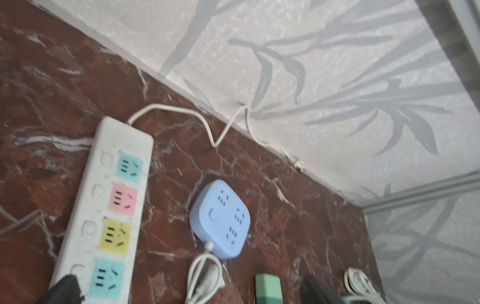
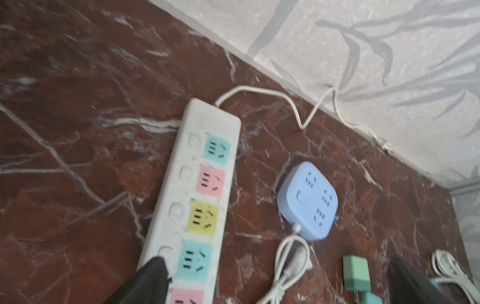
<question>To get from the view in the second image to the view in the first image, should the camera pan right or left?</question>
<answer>Right</answer>
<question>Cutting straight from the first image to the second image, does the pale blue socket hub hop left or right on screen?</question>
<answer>Right</answer>
